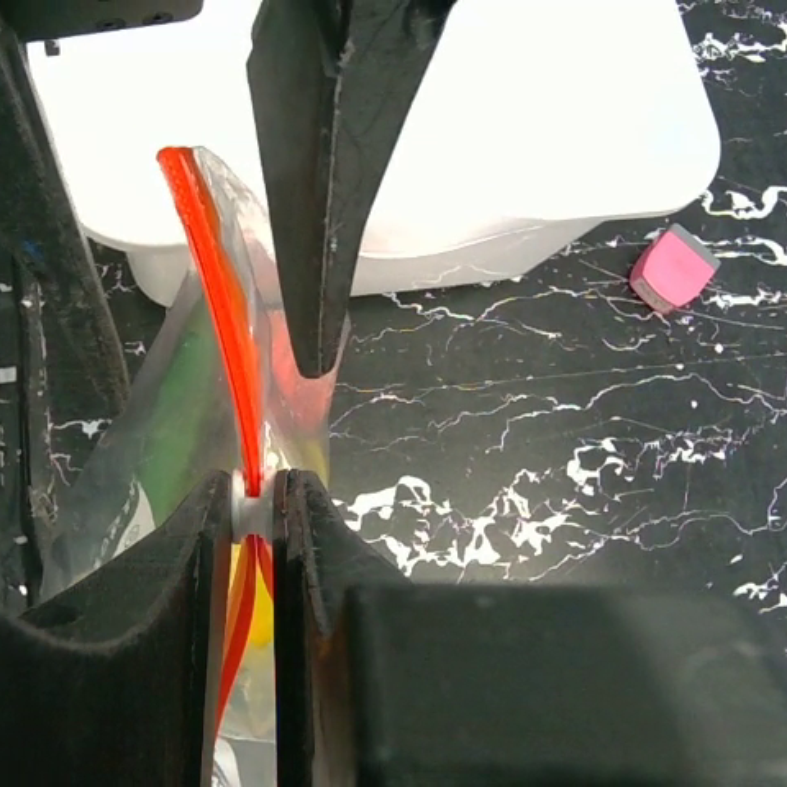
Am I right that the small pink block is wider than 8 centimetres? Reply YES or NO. NO
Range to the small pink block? About 47.2 centimetres.
